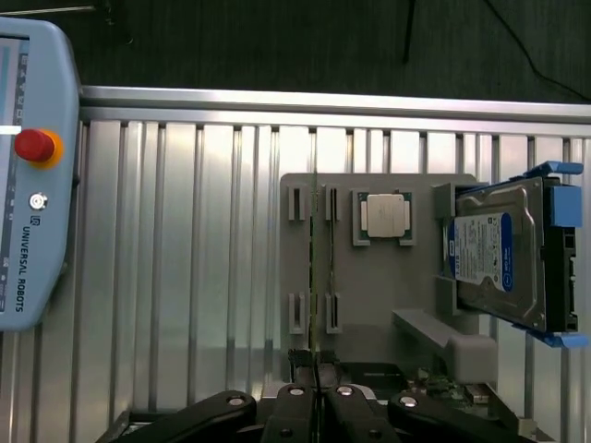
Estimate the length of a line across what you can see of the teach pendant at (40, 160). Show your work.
Real size ≈ 28.3 cm
Opposite edges: (40, 20), (40, 317)
Size in pixels = 317 - 20 = 297 px
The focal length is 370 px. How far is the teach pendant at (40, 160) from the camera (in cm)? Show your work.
Distance = focal length · real size / size in pixels = 370 · 28.3 / 297 = 35.3 cm
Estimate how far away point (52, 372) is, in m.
0.37
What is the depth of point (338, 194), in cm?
35.5
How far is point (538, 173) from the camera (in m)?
0.24
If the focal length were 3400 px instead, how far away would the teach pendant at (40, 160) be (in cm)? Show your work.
Distance = focal length · real size / size in pixels = 3400 · 28.3 / 297 = 324.0 cm
